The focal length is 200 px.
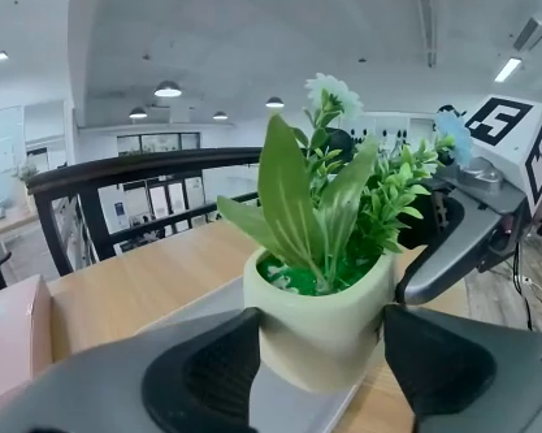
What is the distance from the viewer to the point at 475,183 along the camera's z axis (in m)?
0.099

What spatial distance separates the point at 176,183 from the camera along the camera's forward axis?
7.289m

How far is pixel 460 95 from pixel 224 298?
245.82 inches

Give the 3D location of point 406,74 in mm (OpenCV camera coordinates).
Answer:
(3310, -3787, 3619)

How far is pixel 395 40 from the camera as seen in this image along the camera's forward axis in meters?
2.804

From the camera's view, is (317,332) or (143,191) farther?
(143,191)

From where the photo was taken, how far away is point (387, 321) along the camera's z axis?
7.6 cm

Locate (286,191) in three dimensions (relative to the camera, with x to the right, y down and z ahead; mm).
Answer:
(7, -11, 88)

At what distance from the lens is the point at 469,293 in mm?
1066

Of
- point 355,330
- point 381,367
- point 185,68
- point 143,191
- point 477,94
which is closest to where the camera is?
point 355,330

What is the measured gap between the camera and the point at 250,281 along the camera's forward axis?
101mm

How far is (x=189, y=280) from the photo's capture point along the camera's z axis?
0.427 meters

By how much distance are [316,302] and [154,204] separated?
7537mm

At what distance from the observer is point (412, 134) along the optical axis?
525.7 cm

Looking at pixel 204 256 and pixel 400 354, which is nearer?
pixel 400 354

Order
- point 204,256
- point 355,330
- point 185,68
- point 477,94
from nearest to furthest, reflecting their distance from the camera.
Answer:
point 355,330 < point 204,256 < point 477,94 < point 185,68

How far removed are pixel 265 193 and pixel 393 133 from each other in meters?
7.496

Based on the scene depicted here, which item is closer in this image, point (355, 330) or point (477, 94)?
point (355, 330)

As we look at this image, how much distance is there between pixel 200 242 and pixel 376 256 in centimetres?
57.5

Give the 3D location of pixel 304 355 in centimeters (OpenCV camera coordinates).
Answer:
(1.4, 7.3, 8.9)

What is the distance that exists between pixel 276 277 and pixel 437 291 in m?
0.103

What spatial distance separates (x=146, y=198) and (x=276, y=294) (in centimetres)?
738.7

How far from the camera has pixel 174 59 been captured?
12.916 feet
